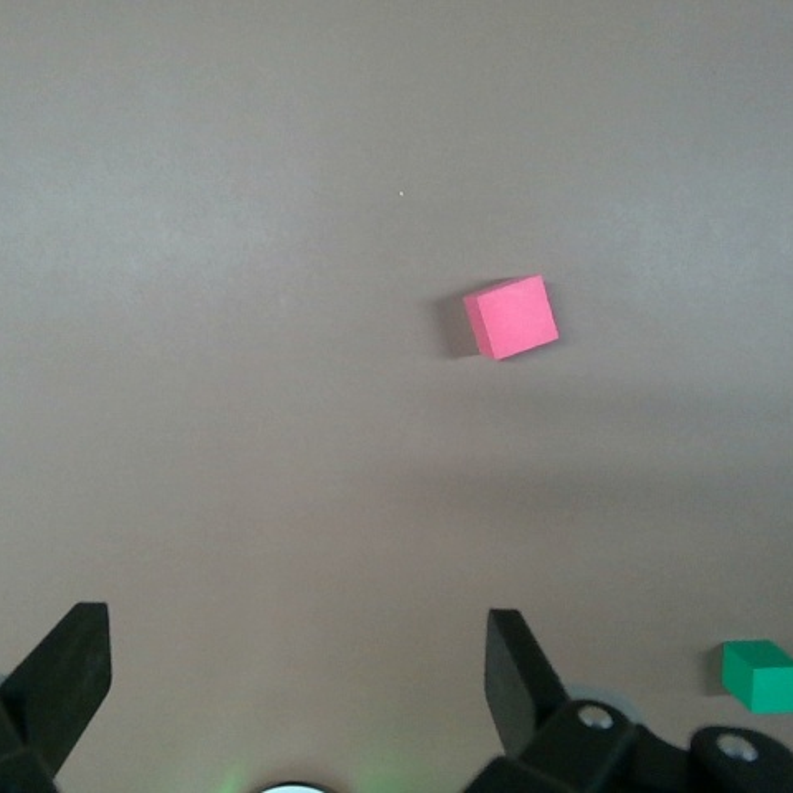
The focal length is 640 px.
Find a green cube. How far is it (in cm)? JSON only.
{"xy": [760, 676], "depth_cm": 63.2}
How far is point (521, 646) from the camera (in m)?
0.129
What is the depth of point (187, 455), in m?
0.646
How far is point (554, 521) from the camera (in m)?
0.656
